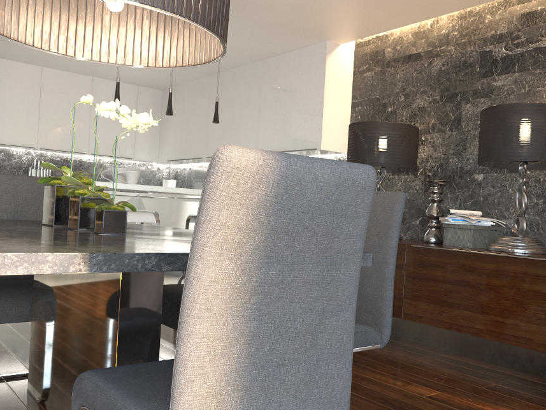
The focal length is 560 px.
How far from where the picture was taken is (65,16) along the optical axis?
5.95 ft

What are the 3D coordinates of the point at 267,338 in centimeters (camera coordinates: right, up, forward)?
(-1, -24, 102)

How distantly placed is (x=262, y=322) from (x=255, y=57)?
5404 mm

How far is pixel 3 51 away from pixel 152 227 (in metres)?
5.31

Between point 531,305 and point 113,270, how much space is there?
2.67 metres

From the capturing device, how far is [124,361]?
5.08ft

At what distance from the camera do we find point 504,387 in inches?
112

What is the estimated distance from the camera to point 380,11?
4.43 metres

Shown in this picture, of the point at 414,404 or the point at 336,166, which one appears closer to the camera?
the point at 336,166

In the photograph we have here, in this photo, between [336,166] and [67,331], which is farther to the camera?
[67,331]

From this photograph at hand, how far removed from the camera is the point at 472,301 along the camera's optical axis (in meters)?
3.41

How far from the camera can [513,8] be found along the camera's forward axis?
160 inches

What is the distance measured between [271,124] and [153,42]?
401cm

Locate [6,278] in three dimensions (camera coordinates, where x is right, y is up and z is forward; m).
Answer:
(-1.23, -0.34, 2.75)

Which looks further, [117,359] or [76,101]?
[76,101]

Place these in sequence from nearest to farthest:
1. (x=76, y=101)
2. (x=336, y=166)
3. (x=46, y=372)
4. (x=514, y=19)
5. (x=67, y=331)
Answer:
(x=336, y=166) → (x=67, y=331) → (x=46, y=372) → (x=514, y=19) → (x=76, y=101)

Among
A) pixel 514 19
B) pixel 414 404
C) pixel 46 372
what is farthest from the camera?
pixel 514 19

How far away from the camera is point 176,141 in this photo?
783 cm

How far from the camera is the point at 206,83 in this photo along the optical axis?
723 cm

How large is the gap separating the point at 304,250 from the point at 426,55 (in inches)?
163

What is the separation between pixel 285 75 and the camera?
582cm

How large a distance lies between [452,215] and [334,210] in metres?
3.13

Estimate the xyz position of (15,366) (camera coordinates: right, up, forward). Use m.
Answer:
(-1.30, -0.82, 2.99)
